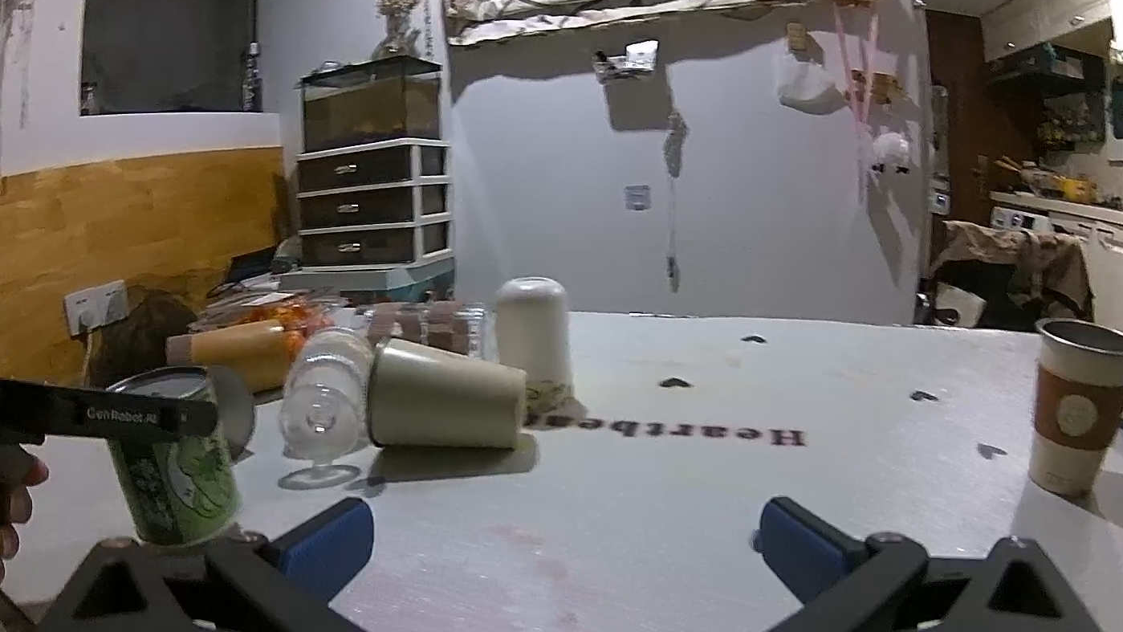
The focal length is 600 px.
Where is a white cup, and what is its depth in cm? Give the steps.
Pixel: (533, 332)
Opposite edges: (526, 277), (535, 416)
Span in pixels = √((535 - 526)² + (416 - 277)²) = 139 px
Real span ≈ 11.2 cm
Distance = focal length × real span / span in pixels = 600 × 11.2 / 139 = 48.3 cm
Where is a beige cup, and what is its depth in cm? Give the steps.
Pixel: (443, 396)
Opposite edges: (368, 392), (526, 396)
Span in pixels = √((526 - 368)² + (396 - 392)²) = 158 px
Real span ≈ 10.7 cm
Distance = focal length × real span / span in pixels = 600 × 10.7 / 158 = 40.6 cm
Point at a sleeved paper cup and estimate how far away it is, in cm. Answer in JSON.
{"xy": [1081, 416], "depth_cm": 26.6}
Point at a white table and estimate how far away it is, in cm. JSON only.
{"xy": [640, 520], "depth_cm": 32.6}
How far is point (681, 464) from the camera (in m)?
0.39
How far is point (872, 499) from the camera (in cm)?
32.5
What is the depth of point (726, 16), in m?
1.14
